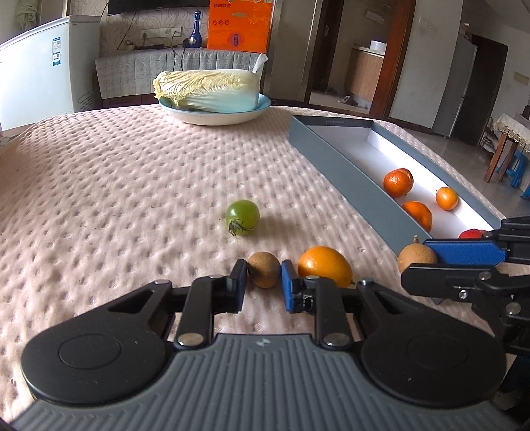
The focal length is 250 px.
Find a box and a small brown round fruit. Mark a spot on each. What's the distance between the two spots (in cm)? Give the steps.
Box: pixel (238, 24), depth ≈ 128.6 cm
Small brown round fruit: pixel (264, 265), depth ≈ 15.4 cm
Offset in the image plane ≈ 124.2 cm
Depth offset = 128.6 − 15.4 = 113.2 cm
Total distance = √(offset in the image plane² + depth offset²) = √(124.2² + 113.2²) = 168.0 cm
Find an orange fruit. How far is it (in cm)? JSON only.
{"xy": [321, 261], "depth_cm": 15.4}
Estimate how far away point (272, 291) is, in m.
0.164
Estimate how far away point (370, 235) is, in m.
0.222
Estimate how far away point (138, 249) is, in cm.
17.5
